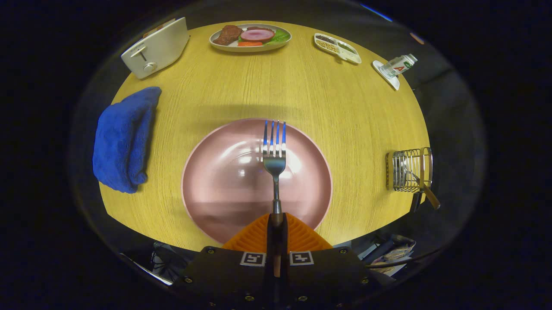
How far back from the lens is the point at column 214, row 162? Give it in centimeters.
18.3 centimeters
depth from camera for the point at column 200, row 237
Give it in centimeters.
16.7 centimeters
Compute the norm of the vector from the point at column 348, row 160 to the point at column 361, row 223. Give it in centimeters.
15.9 centimeters
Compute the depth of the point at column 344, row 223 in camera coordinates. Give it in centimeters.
22.2 centimeters
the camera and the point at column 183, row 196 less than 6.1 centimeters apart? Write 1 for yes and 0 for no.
0
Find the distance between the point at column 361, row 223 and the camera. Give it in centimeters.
23.2 centimeters
